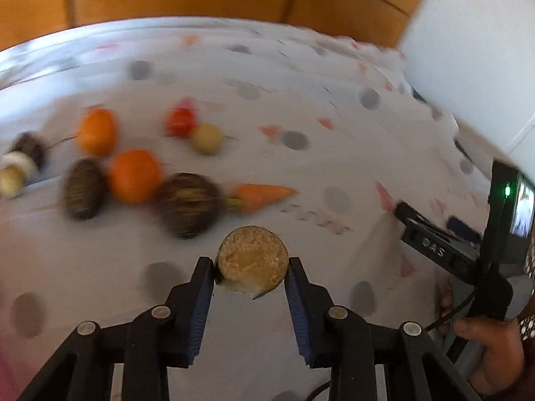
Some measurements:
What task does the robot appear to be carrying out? Picking up or moving a food-like item
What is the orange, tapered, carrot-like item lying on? It is lying on a light-coloured tablecloth with a pattern of spots.
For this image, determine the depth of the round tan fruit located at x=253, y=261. about 105 mm
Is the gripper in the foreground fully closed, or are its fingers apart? The gripper is partly open, with its fingers held apart by an object between them.
